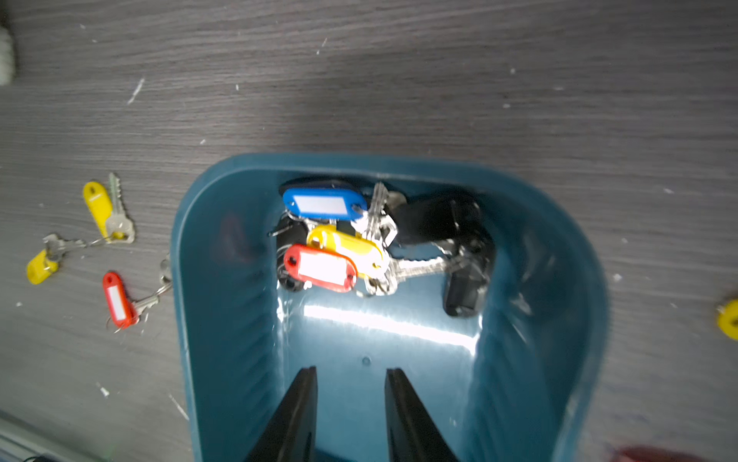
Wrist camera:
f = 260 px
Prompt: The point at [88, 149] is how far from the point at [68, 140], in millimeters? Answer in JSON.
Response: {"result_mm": 23}

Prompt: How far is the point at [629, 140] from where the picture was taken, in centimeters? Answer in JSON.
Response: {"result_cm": 11.4}

